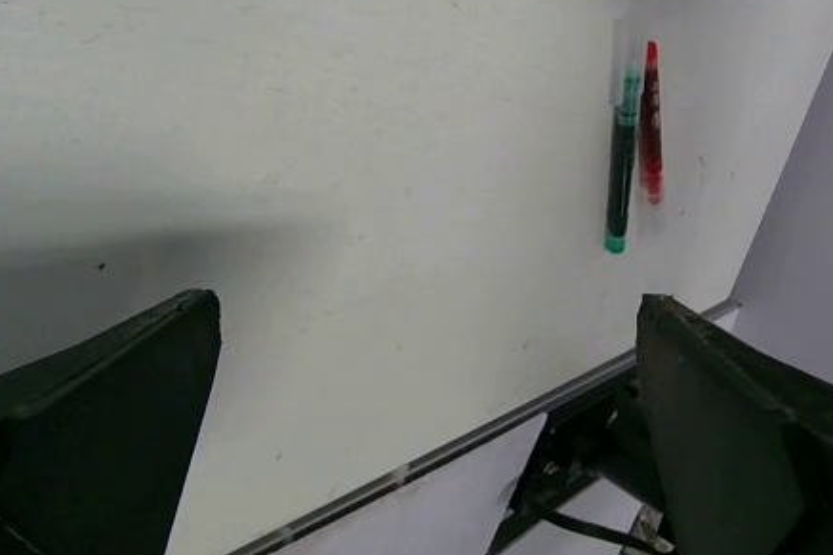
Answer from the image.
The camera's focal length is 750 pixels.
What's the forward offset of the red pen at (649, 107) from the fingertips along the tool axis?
about 19.5 centimeters

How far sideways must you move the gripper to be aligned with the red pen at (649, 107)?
right 10.1 centimeters

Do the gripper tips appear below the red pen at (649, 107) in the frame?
yes

